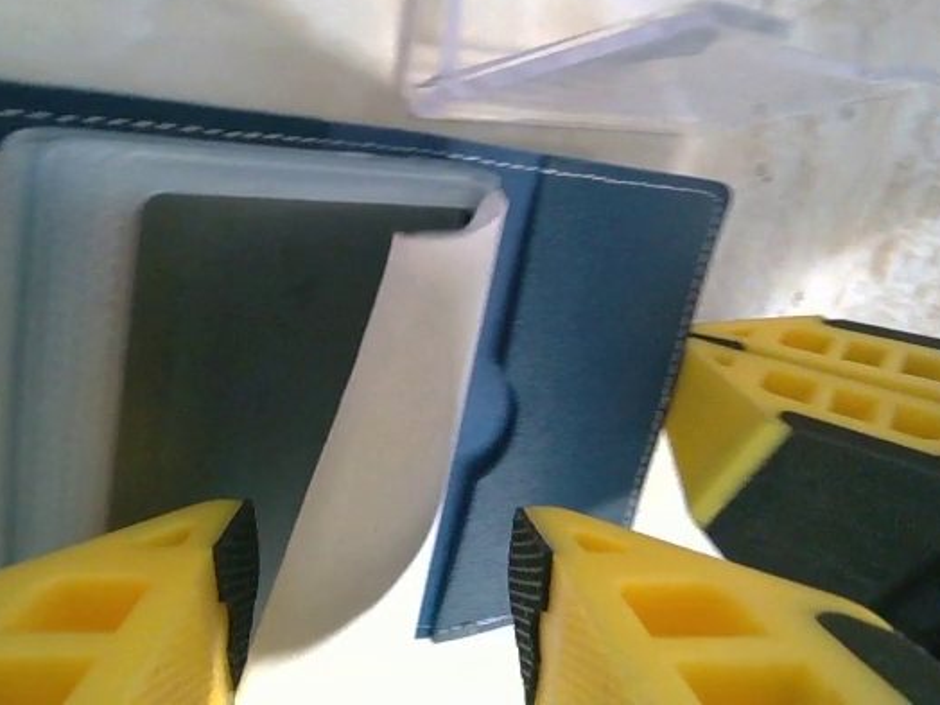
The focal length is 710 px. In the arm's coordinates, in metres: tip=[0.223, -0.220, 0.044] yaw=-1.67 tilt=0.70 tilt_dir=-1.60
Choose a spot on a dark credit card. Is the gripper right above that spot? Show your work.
Dark credit card: pixel (250, 365)
Spot straight below the gripper: (312, 475)
Offset right in the image ≈ -0.008 m
Offset up in the image ≈ 0.021 m
Image right, in the arm's axes = (cos(yaw), sin(yaw)) = (cos(-1.67), sin(-1.67)) = (-0.099, -0.995)
Image up, in the arm's axes = (-sin(yaw), cos(yaw)) = (0.995, -0.099)
Move = offset right × image right + offset up × image up = -0.008 × (-0.099, -0.995) + 0.021 × (0.995, -0.099) = (0.022, 0.006) m
New position = tip + move = (0.223, -0.220) + (0.022, 0.006) = (0.245, -0.214) m
Length of the move = √(0.022² + 0.006²) = 0.023 m
Lined up (within 0.02 m)? 0.023 ≥ 0.02, so no
